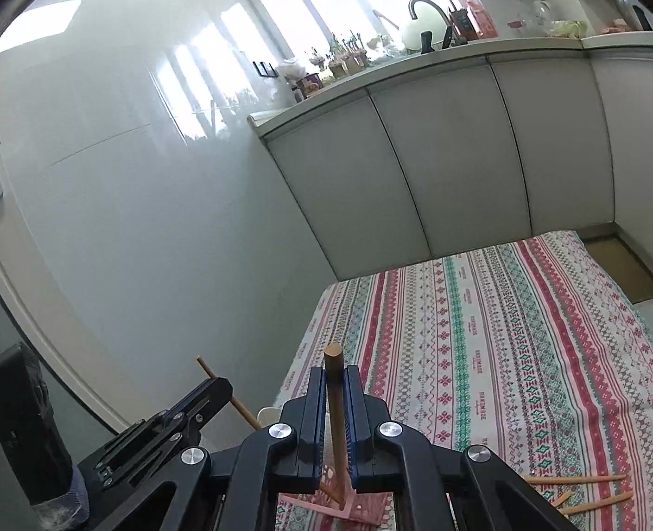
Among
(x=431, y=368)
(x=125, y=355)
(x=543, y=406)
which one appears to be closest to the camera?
(x=543, y=406)

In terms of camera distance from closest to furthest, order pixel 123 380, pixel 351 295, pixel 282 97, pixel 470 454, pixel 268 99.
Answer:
pixel 470 454 → pixel 123 380 → pixel 351 295 → pixel 268 99 → pixel 282 97

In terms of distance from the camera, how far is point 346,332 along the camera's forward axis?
0.52 m

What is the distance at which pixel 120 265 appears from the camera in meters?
0.43

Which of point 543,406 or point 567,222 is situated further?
point 567,222

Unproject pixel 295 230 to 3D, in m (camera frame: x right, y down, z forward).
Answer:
(-0.110, -0.126, 1.008)

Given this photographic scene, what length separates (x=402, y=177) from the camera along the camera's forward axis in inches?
35.57

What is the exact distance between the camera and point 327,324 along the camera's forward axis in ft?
1.85

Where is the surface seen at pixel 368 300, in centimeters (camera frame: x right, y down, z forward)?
(8.5, 7.0, 57.5)

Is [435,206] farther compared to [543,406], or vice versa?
[435,206]

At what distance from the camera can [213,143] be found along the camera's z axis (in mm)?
726

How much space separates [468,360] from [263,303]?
1.860 feet

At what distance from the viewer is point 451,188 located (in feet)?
2.85

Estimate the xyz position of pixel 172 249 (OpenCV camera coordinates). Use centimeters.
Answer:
(-33.0, -4.2, 55.2)

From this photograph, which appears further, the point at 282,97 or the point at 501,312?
the point at 282,97

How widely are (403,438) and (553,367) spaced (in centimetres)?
33.3

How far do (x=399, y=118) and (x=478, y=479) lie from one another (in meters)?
0.93

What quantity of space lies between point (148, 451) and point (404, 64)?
0.97m

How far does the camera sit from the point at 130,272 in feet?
1.48

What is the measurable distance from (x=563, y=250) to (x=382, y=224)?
667 mm

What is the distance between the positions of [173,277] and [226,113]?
1.914 ft

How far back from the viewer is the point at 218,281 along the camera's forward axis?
64.9cm

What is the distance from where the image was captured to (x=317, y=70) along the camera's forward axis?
1260mm
